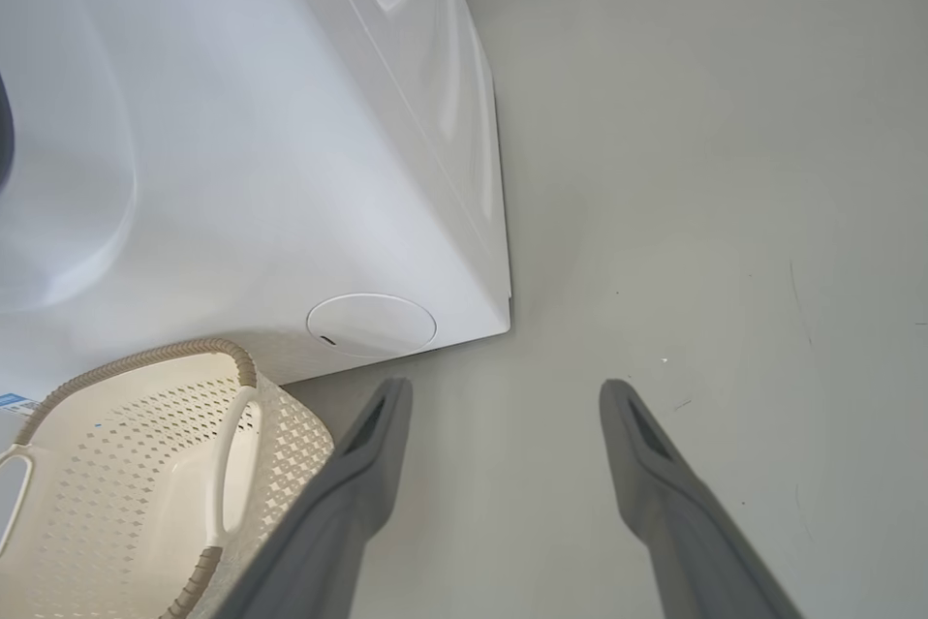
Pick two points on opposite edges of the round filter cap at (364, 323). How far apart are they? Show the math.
Physical size: about 11.0 cm
Opposite edges: (310, 311), (433, 338)
Size in the image = sqrt((433 - 310)^2 + (338 - 311)^2) = 126 px
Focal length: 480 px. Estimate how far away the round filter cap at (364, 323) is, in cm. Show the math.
Distance from the camera = focal length * physical size / size in the image = 480 * 11.0 / 126 = 41.9 cm
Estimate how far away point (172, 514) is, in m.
0.49
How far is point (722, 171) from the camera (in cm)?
45.6
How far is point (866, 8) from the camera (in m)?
0.49
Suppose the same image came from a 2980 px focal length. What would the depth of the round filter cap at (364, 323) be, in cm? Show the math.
Distance from the camera = focal length * physical size / size in the image = 2980 * 11.0 / 126 = 260.2 cm
